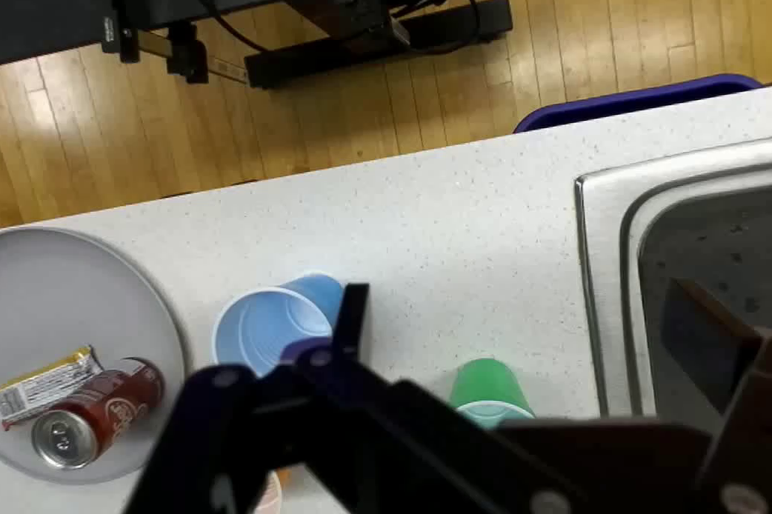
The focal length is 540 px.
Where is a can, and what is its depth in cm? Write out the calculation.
Position in the image: (89, 418)
Opposite edges: (79, 388), (118, 436)
Apparent size = sqrt((118 - 79)**2 + (436 - 388)**2) = 62 px
Actual size ~ 5.2 cm
Depth = focal length * actual size / apparent size = 540 * 5.2 / 62 = 45.3 cm
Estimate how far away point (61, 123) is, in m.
1.410
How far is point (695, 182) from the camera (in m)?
0.447
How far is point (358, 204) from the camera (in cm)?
48.1
